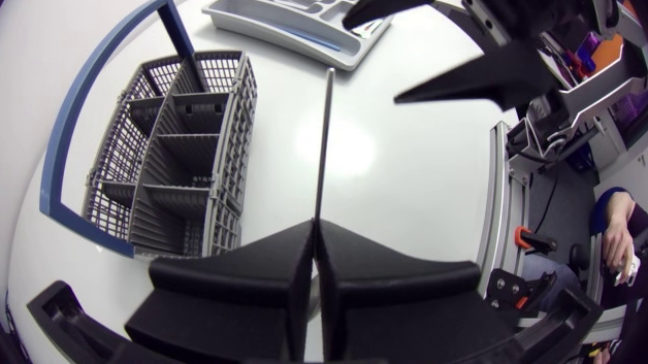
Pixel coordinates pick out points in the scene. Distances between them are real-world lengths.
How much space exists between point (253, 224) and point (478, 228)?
32.3 centimetres

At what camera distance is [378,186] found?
1.000 feet

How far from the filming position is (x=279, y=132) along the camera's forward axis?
1.040ft

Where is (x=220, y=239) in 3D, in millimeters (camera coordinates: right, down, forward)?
(-82, 47, 170)

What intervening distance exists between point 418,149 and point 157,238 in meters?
0.356

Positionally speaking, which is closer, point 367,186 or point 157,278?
point 157,278

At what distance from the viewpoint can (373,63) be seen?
394mm

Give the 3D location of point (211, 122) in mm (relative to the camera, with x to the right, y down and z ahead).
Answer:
(-123, -64, 228)

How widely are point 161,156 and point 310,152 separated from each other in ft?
0.615

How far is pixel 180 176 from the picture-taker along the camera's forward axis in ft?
0.746

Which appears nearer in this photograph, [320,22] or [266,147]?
[266,147]

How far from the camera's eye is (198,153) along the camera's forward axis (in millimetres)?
206

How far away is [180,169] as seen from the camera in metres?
0.226

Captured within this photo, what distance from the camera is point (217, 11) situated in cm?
33.8

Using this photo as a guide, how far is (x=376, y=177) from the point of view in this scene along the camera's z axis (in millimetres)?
308

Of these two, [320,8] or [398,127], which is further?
[320,8]

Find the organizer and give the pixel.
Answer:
(295, 29)

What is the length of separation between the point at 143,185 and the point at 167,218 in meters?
0.054
